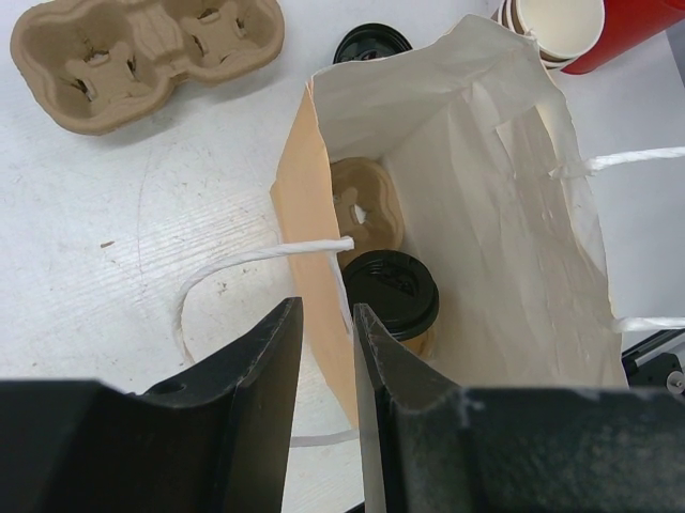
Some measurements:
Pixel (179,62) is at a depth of 357 millimetres.
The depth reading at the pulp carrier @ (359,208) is 438 millimetres.
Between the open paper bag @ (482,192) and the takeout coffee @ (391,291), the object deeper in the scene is the takeout coffee.
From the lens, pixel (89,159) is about 386 millimetres away.
